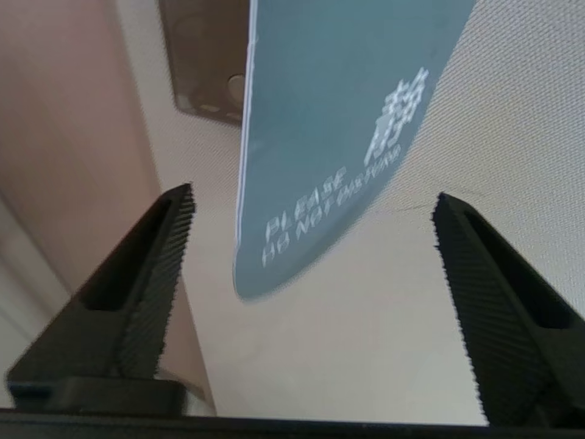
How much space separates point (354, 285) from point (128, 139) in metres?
0.224

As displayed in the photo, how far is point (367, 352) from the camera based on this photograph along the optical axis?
315mm

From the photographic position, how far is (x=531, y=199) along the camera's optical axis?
0.545ft

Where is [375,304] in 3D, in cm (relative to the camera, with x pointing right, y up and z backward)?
(5.6, -5.7, -26.2)

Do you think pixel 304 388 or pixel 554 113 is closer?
pixel 554 113

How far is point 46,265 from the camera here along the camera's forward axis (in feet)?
2.047

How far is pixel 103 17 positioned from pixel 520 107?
247 millimetres

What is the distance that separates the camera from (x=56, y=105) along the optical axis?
32.5cm

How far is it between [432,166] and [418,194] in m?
0.018

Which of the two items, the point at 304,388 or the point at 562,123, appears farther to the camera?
the point at 304,388

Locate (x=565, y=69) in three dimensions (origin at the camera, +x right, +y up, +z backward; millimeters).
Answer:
(90, 50, -130)

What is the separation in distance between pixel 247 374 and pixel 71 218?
0.953 feet

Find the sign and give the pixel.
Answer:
(325, 121)

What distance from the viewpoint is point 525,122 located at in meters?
0.145

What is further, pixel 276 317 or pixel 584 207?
pixel 276 317

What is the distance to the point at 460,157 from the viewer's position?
164 mm

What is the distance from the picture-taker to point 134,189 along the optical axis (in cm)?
37.5

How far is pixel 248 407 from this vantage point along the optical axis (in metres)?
0.560
